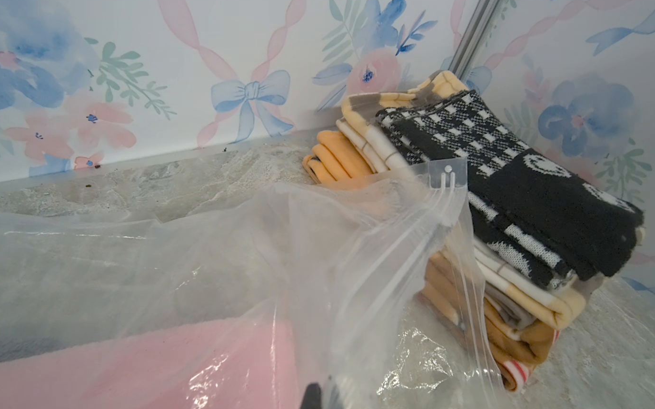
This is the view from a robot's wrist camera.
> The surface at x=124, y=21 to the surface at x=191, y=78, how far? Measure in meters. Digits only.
0.104
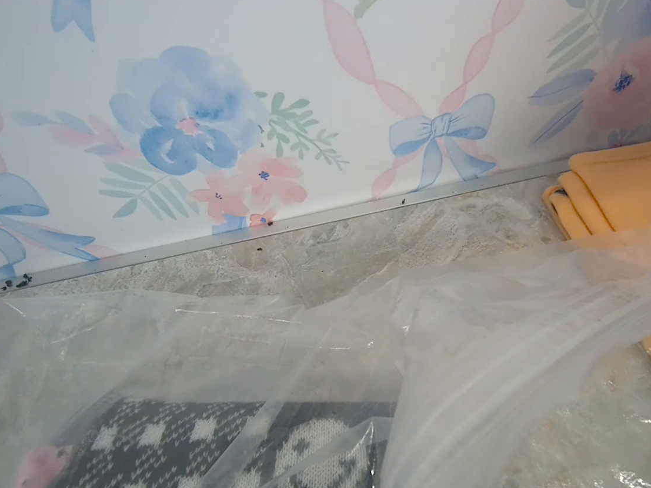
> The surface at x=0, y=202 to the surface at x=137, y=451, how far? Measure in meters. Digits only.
0.382
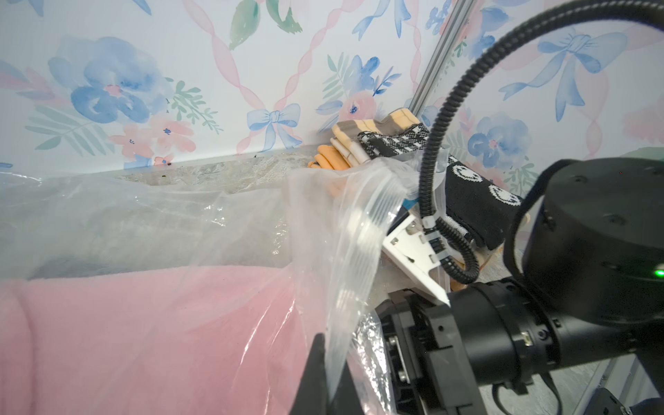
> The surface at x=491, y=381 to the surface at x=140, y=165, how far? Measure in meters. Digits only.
0.650
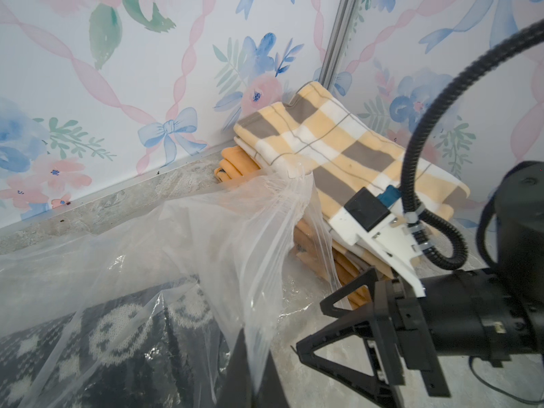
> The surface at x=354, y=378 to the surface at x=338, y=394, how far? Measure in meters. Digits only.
0.190
